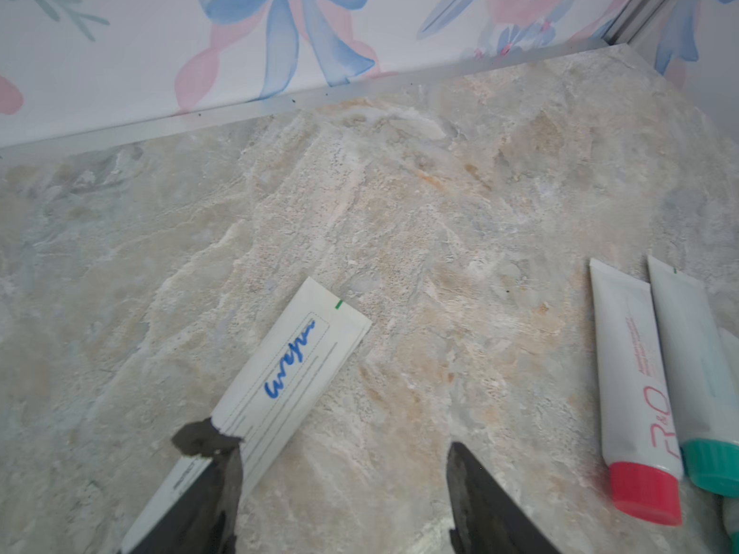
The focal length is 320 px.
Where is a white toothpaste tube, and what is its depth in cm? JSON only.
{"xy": [641, 452], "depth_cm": 17.2}
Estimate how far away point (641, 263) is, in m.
0.259
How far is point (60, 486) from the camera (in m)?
0.140
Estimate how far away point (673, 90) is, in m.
0.396
